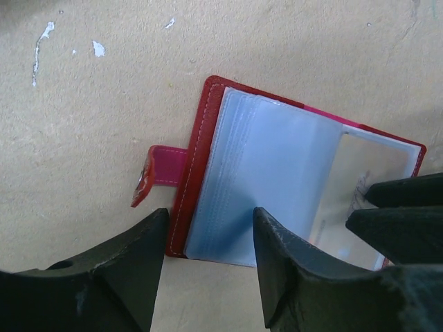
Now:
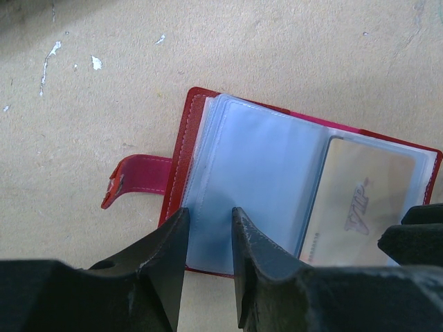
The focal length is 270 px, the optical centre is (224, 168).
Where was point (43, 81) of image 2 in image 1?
[35, 69]
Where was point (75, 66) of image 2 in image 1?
[74, 51]
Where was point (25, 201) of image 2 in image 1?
[24, 205]
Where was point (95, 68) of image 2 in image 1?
[98, 54]
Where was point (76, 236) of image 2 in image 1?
[85, 238]
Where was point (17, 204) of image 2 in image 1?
[15, 208]
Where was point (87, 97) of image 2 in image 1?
[90, 87]
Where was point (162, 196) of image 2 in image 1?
[175, 188]
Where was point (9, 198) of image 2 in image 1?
[4, 203]
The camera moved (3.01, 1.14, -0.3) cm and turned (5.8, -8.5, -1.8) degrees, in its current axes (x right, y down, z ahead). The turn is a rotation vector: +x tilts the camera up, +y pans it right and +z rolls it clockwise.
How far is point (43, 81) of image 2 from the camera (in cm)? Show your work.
Match in image 1: (35, 69)
Lens distortion: small
With the camera's turn undone = (35, 69) rotated by (-5.8, 8.5, 1.8) degrees = (96, 101)
Parallax in x = 96 - 43 = 53 px
Pixels from centre = 96 - 224 = -128 px
Depth = (focal length * move right - pixels from centre * move ahead) / parallax = (270 * 3.01 - (-128) * (-0.3)) / 53 = (812.7 - 38.4) / 53 = 774.3 / 53 = 14.6 cm
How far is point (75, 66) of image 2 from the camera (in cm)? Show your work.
Match in image 1: (74, 51)
Lens distortion: small
With the camera's turn undone = (74, 51) rotated by (-5.8, 8.5, 1.8) degrees = (130, 85)
Parallax in x = 130 - 75 = 55 px
Pixels from centre = 130 - 224 = -94 px
Depth = (focal length * move right - pixels from centre * move ahead) / parallax = (270 * 3.01 - (-94) * (-0.3)) / 55 = (812.7 - 28.2) / 55 = 784.5 / 55 = 14.3 cm
